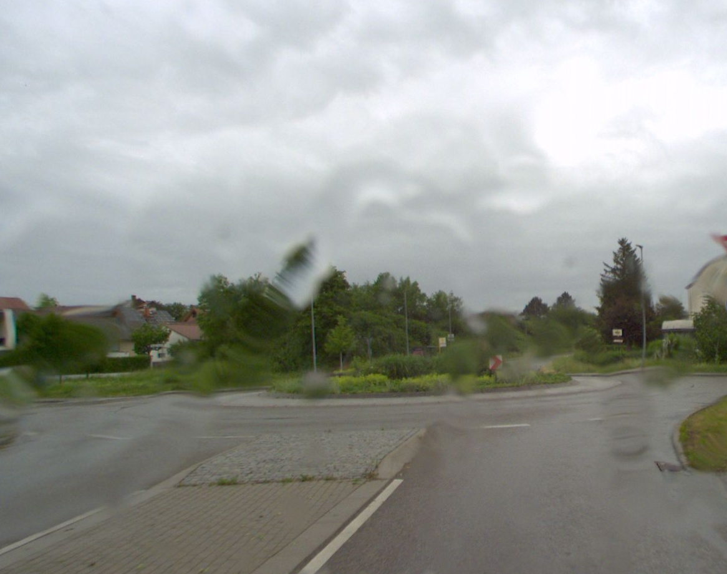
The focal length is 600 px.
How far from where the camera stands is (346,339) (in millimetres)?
51941

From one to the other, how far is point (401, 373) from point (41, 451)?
22644 millimetres

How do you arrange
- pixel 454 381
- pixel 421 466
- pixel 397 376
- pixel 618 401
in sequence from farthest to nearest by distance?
pixel 397 376
pixel 454 381
pixel 618 401
pixel 421 466

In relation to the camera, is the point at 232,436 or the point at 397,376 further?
the point at 397,376

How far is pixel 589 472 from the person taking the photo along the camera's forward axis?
296 inches

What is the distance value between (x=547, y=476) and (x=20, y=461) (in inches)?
227

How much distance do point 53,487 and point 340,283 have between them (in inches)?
2308

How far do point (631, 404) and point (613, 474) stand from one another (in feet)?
28.1

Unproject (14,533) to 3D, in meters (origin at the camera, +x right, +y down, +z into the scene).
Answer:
(-1.58, 1.16, 3.24)

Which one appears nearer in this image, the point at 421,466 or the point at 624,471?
the point at 624,471

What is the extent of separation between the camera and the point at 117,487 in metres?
8.74

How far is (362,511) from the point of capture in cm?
618

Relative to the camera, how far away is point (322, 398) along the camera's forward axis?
21.8 m

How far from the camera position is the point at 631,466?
25.1ft

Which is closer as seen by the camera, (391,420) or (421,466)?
(421,466)

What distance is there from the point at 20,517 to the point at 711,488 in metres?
6.37

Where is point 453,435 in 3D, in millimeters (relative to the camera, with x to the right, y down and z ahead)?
(1708, 2759, 11281)

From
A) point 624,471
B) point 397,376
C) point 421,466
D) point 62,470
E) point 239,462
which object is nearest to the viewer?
point 62,470

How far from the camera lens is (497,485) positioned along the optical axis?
22.8 feet

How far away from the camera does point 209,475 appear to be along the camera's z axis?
8.71 m

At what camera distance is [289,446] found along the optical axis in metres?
10.2

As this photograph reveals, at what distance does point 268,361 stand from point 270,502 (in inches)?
2241

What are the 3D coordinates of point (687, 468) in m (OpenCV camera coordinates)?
(4.43, 2.44, 7.39)
